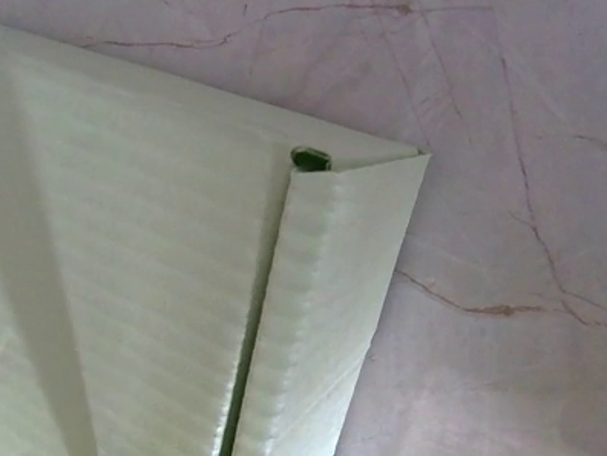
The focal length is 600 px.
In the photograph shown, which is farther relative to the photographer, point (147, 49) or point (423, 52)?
point (147, 49)

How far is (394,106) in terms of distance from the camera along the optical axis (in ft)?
0.355

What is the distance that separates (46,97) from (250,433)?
5.4cm

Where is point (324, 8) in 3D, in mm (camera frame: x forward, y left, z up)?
(112, -4, 39)

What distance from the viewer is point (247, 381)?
3.00 inches

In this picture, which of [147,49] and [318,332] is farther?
[147,49]

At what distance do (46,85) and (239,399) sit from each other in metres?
0.051

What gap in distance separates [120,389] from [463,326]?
0.060 m

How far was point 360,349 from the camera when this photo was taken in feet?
0.353

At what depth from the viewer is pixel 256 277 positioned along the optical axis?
0.235 feet

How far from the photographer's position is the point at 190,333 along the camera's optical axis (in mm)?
77

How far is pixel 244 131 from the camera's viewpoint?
7.2cm

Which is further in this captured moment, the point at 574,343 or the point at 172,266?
the point at 574,343

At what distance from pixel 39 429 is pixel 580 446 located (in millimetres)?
91

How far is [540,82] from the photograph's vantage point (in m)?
0.098

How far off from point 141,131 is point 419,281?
0.058 m

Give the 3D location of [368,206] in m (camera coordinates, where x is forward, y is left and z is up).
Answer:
(0.080, -0.008, 0.003)

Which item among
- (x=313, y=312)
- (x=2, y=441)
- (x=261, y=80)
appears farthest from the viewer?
(x=261, y=80)

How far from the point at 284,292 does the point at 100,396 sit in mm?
36

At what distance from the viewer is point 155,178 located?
7.7 cm

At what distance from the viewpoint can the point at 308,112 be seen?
0.378 feet

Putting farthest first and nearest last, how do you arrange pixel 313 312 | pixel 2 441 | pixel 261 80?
pixel 261 80, pixel 2 441, pixel 313 312

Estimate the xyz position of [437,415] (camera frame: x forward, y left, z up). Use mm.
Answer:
(113, -26, -36)
